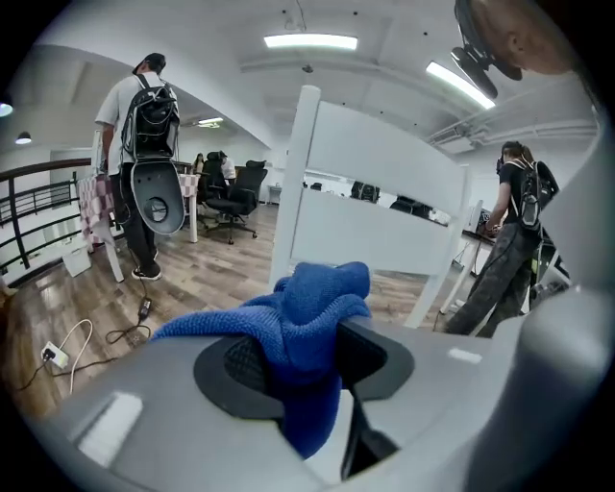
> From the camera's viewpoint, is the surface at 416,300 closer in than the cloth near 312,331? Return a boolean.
False
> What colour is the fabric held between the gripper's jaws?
Blue
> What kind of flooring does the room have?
The floor looks like wood planks.
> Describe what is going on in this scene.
A gripper is holding a piece of fabric in front of a white chair in a bright, open office-like room. People wearing backpacks stand on the left and right, facing away, and there are black office chairs further back. Cables and a power strip lie on the floor at the left.
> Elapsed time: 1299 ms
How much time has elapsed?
1299 ms
